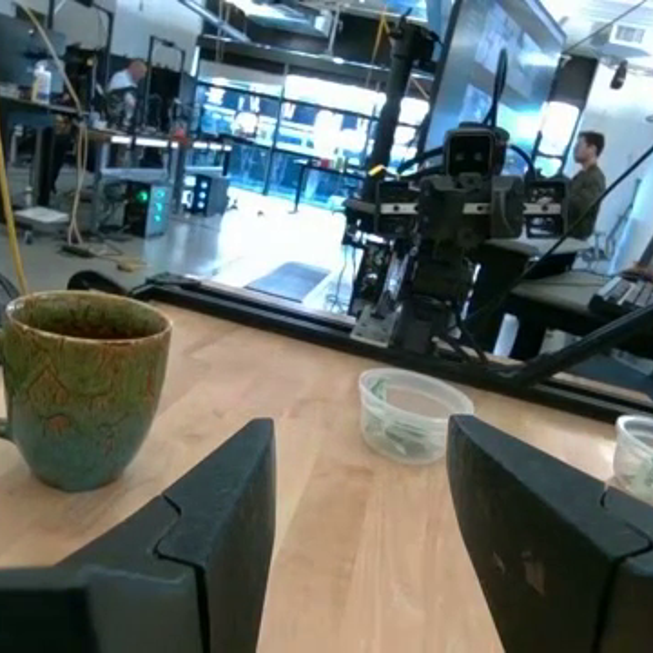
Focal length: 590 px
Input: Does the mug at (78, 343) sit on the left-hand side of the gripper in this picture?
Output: yes
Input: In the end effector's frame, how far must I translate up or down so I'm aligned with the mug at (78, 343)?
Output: down: 6.7 centimeters
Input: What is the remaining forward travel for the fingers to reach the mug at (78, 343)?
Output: about 22.2 centimeters
